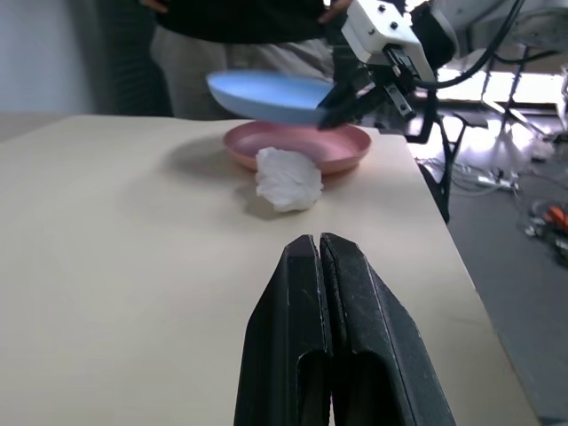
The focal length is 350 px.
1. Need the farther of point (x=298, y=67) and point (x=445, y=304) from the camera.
Point (x=298, y=67), by depth.
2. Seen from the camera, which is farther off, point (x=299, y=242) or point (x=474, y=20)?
Point (x=474, y=20).
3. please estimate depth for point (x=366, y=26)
Somewhere near 0.270 meters.
